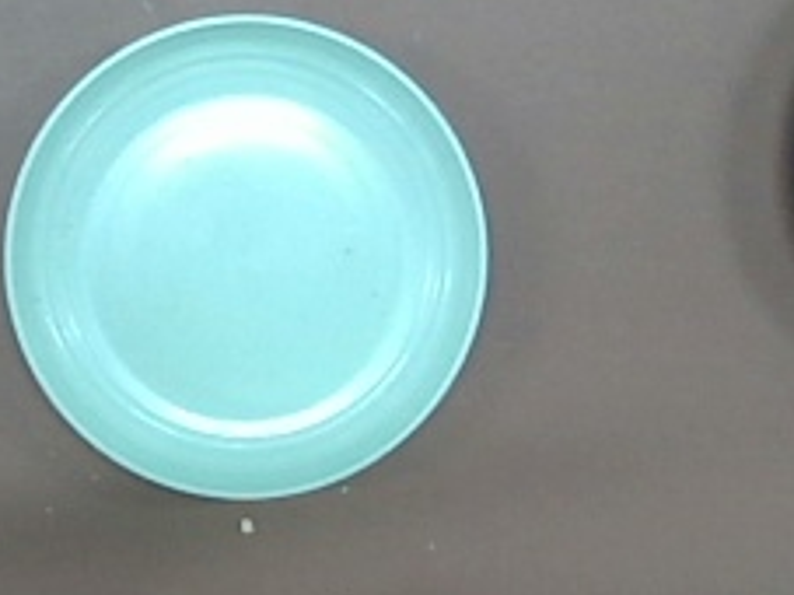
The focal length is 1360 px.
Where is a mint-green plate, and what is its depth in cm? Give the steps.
Position in the image: (246, 215)
Edge pixels: (246, 19), (246, 498)
Span in pixels = 498 - 19 = 479 px
Physical span ≈ 20.0 cm
Distance = focal length * physical span / span in pixels = 1360 * 20.0 / 479 = 56.8 cm
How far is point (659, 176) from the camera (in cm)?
58.9
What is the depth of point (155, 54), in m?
0.55
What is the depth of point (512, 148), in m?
0.58
